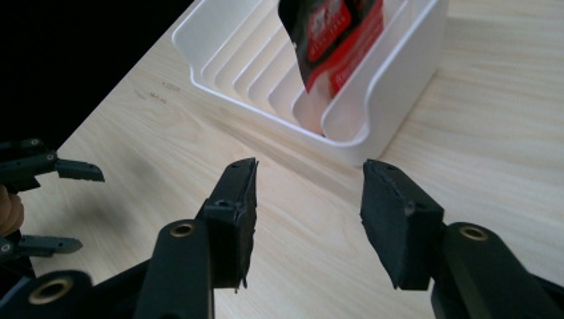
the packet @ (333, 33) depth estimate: 183mm
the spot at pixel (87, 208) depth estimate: 370mm
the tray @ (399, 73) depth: 183mm
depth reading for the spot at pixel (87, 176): 289mm
